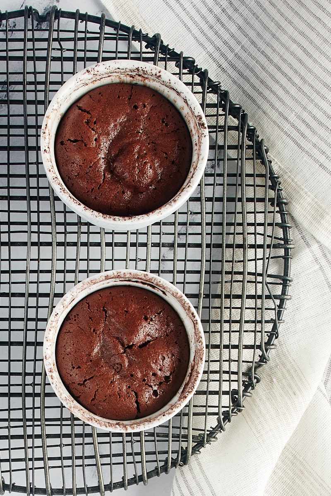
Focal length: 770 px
further back: the white ramekin seen at <134, 77> or pixel <252, 307>: pixel <252, 307>
the chocolate cake seen at <123, 149> depth estimate (centimetres): 41.7
range to pixel <121, 366> (centimetres): 41.7
